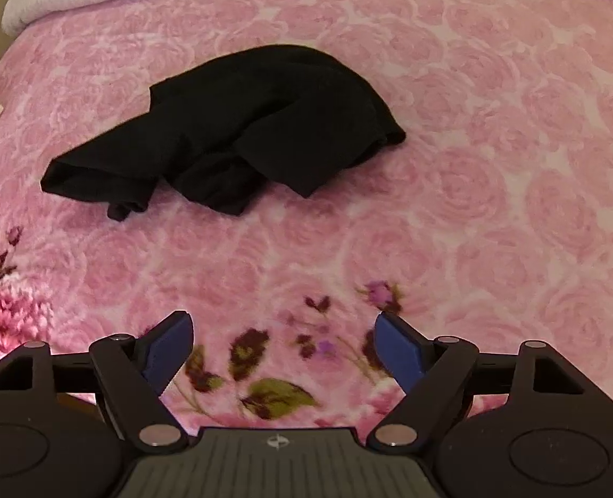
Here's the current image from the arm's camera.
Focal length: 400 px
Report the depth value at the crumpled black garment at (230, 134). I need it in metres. roughly 0.514 meters
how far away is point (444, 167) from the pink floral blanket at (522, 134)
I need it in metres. roughly 0.153 meters
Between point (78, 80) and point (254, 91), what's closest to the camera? point (254, 91)
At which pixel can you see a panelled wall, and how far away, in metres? I don't see the panelled wall anywhere in the frame.
